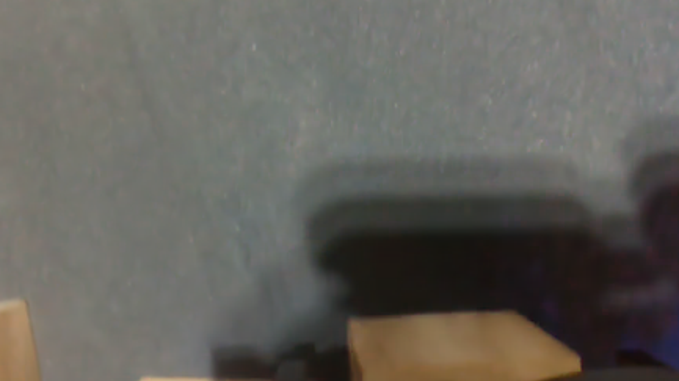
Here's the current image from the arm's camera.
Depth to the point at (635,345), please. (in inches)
Close to 9.9 in.
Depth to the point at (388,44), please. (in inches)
Close to 9.5 in.
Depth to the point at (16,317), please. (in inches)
Close to 9.0 in.
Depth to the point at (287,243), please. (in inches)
Close to 9.5 in.
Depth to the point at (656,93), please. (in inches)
Close to 9.7 in.
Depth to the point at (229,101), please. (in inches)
Close to 9.4 in.
